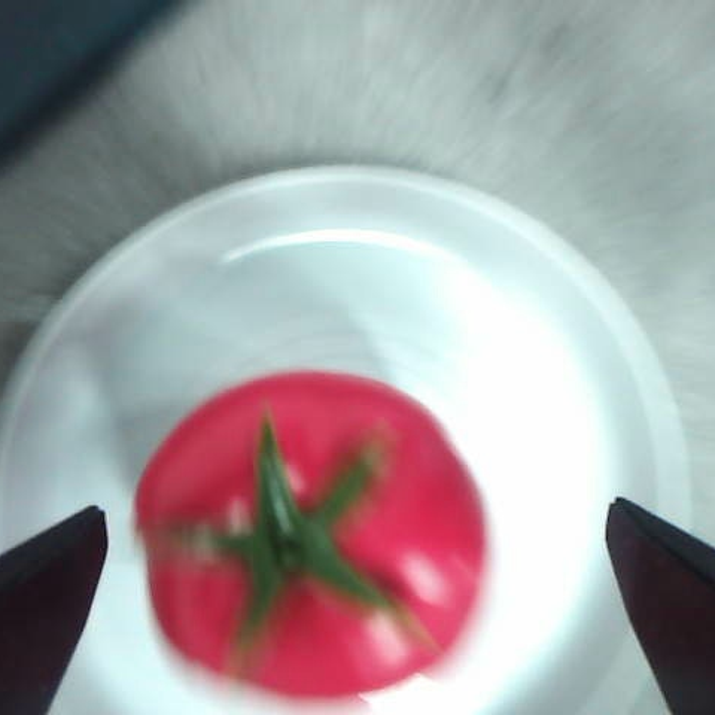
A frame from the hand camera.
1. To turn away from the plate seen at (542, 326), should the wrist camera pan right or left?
left
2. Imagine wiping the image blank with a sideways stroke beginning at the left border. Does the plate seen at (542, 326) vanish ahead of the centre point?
no
